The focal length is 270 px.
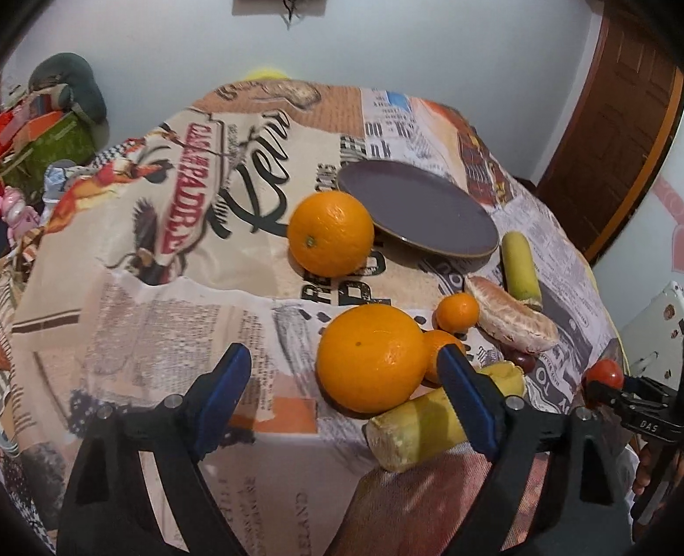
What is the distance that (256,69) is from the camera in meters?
0.912

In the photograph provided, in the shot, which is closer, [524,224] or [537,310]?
[537,310]

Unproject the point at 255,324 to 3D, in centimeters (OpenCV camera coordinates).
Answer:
(-5.9, 3.2, 17.5)

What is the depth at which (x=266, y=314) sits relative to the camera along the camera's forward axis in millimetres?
183

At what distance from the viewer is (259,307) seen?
186mm

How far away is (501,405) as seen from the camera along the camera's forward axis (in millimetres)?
64

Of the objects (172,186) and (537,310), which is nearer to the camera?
(537,310)

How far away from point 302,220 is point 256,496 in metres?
0.177

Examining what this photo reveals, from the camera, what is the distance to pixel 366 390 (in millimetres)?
123

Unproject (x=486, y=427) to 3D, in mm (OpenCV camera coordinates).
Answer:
(39, 41, 58)

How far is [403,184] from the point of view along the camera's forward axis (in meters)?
0.323

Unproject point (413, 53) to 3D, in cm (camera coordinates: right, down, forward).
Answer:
(35.5, -112.1, 95.5)

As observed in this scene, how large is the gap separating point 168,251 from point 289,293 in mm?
123

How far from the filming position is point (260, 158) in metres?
0.288

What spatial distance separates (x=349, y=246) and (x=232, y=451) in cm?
15.0

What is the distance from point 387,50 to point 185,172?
1266 mm

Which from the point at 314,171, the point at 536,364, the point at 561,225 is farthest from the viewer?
the point at 561,225

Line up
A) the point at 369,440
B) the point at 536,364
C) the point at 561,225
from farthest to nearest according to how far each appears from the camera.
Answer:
1. the point at 561,225
2. the point at 536,364
3. the point at 369,440

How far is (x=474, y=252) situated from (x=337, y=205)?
0.137 m

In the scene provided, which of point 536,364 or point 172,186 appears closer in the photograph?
point 536,364

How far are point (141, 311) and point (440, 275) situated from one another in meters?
0.252

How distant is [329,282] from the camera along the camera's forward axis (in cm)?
21.3

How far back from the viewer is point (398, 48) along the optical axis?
3.055 feet
